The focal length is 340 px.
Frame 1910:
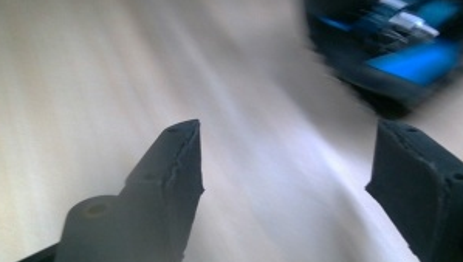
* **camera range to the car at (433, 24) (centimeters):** 12.6
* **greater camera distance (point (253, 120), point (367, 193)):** point (253, 120)
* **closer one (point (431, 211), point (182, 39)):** point (431, 211)
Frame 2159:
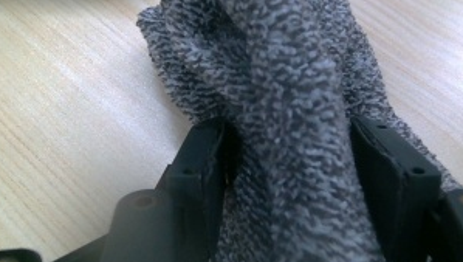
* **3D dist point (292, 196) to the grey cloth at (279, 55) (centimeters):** 2.9
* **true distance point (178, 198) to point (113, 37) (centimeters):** 9.5
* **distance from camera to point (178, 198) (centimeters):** 6.9
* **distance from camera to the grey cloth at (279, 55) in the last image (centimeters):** 7.0
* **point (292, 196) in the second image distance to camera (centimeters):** 6.6
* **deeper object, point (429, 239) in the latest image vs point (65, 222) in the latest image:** point (65, 222) in the latest image
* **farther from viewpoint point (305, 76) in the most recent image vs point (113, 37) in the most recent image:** point (113, 37) in the most recent image
